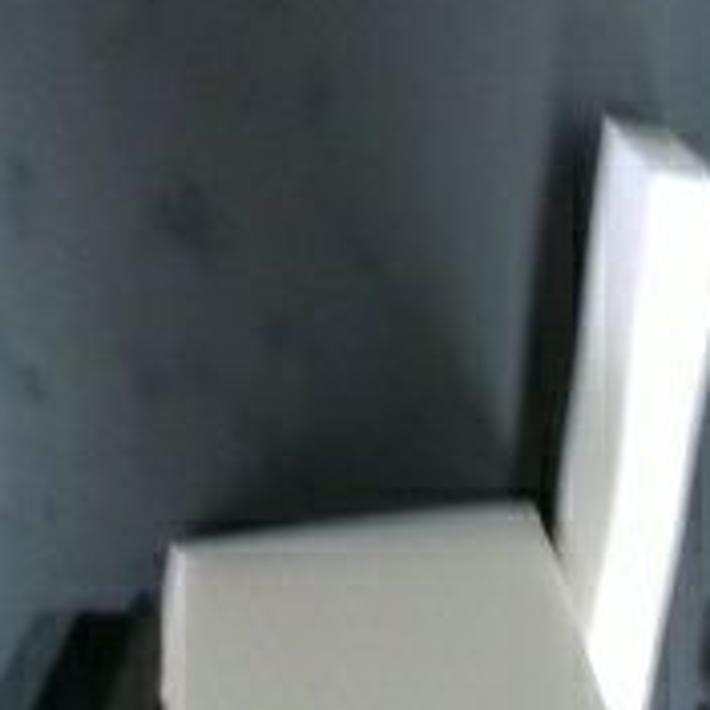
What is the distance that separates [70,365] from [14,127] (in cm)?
4.0

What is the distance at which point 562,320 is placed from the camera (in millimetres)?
200

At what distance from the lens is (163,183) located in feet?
0.590

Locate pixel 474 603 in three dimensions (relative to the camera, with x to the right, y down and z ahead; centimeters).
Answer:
(3.5, 4.1, 18.7)

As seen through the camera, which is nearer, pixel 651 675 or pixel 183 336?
pixel 183 336

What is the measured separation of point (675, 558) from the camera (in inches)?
8.88

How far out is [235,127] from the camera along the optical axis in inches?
6.99

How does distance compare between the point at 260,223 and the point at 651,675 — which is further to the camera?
the point at 651,675

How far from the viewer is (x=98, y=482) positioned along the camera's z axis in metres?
0.199

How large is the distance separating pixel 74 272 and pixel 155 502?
0.152 ft

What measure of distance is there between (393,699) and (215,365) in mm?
76

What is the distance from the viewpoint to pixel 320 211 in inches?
7.29

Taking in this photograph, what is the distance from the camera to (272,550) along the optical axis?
0.667ft

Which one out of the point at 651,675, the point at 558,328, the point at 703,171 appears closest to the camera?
the point at 703,171

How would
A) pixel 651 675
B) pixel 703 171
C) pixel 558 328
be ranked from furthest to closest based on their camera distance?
pixel 651 675
pixel 558 328
pixel 703 171

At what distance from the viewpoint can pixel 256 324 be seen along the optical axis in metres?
0.191

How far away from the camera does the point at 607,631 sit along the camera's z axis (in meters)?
0.191

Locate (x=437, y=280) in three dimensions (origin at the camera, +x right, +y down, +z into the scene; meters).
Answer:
(0.025, -0.013, 0.193)

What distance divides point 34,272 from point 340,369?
0.088m

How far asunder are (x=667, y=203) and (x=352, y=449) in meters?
0.100

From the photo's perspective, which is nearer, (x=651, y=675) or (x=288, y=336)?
(x=288, y=336)

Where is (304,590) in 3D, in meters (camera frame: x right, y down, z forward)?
(-0.015, 0.039, 0.192)

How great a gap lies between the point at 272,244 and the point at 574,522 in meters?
0.108
